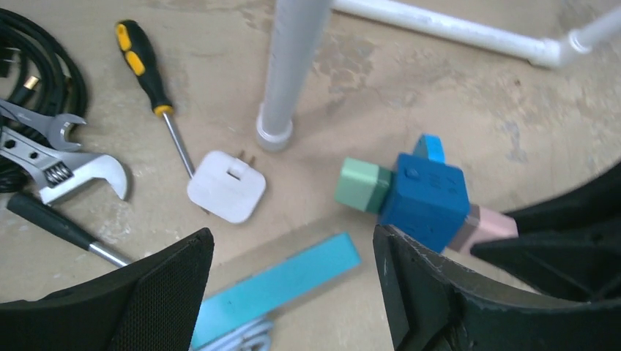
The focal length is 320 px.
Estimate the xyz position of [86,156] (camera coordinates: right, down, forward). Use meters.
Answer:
(-0.212, -0.020, 0.287)

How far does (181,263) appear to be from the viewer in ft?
0.35

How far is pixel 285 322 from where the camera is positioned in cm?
30.4

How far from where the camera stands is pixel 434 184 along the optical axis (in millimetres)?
252

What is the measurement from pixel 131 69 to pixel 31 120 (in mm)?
98

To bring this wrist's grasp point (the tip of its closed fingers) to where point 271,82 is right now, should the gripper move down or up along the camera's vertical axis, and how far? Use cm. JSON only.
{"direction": "up", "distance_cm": 8.6}

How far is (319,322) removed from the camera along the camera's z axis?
310mm

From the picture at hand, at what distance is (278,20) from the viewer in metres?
0.15

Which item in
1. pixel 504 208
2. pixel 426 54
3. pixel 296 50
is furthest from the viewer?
pixel 426 54

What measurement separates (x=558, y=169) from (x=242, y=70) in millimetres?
416

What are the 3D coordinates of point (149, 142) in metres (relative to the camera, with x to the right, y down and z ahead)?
(-0.167, -0.036, 0.314)

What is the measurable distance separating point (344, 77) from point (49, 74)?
29.8 cm

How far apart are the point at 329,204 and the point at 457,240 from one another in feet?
0.43

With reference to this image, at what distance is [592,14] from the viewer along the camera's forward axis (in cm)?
47.6

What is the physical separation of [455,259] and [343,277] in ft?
0.43

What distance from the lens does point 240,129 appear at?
0.34m

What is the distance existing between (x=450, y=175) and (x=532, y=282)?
103 mm

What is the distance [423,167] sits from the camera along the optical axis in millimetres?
265

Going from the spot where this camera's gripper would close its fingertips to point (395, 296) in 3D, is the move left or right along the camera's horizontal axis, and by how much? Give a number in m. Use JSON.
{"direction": "right", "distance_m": 0.037}

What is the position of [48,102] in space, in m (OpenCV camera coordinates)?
(-0.250, -0.071, 0.291)

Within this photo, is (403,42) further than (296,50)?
Yes

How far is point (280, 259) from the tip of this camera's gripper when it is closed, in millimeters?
178

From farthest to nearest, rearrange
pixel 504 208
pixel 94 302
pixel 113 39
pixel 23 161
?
pixel 504 208, pixel 113 39, pixel 23 161, pixel 94 302

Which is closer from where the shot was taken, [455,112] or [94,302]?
[94,302]

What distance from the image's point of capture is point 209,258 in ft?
0.46

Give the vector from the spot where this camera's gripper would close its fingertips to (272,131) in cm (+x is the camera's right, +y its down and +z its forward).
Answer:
(-3.0, -6.6, 12.9)
